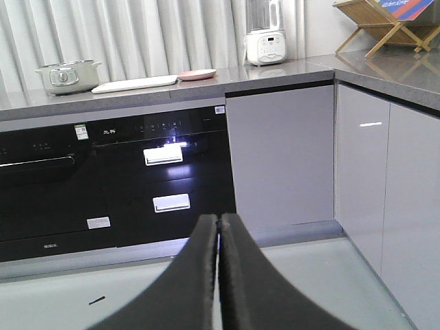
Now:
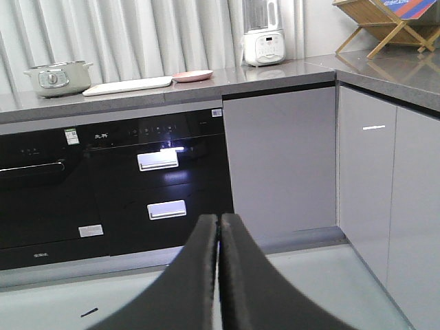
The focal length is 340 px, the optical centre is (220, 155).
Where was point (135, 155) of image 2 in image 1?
[141, 150]
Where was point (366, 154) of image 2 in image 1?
[362, 149]
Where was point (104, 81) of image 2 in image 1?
[111, 80]
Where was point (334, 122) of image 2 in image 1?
[333, 119]
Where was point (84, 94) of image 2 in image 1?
[93, 92]
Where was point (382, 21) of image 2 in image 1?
[380, 22]
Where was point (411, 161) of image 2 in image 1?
[403, 155]
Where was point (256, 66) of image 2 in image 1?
[258, 65]
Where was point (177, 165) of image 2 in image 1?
[181, 160]
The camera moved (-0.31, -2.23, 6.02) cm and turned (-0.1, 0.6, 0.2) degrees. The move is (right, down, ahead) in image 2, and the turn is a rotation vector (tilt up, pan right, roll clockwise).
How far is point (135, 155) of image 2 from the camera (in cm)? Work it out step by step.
In image 1: (141, 150)
Lens distortion: small
With the camera's turn undone = (141, 150) rotated by (0.1, -0.6, -0.2) degrees = (137, 150)
Parallax in y = 150 - 155 = -5 px, too small to triangulate
Depth by eye ≈ 142.8 cm
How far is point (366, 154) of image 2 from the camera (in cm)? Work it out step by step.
In image 1: (362, 149)
Lens distortion: small
With the camera's turn undone = (362, 149) rotated by (0.1, -0.6, -0.2) degrees = (358, 148)
Parallax in x = 358 - 366 = -8 px, too small to triangulate
Depth by eye ≈ 119.9 cm
